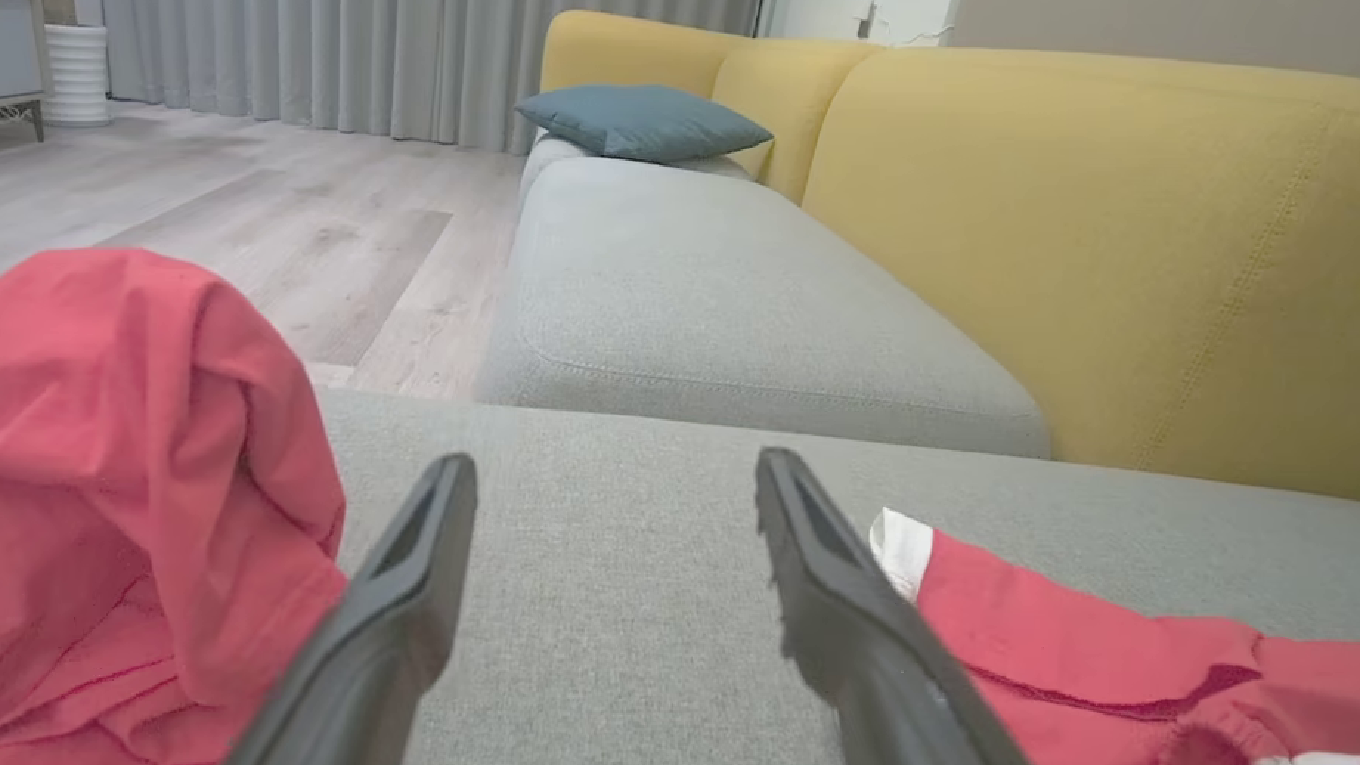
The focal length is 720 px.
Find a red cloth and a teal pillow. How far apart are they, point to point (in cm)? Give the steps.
Red cloth: pixel (11, 731), depth ~ 18.9 cm
Teal pillow: pixel (641, 123), depth ~ 163.5 cm
Offset in the image plane ~ 77.8 cm
Depth offset = 163.5 - 18.9 = 144.6 cm
Total distance = sqrt(offset in the image plane**2 + depth offset**2) = sqrt(77.8**2 + 144.6**2) = 164.2 cm
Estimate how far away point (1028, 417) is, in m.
0.714
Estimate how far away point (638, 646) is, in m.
0.286
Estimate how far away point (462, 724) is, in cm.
24.6
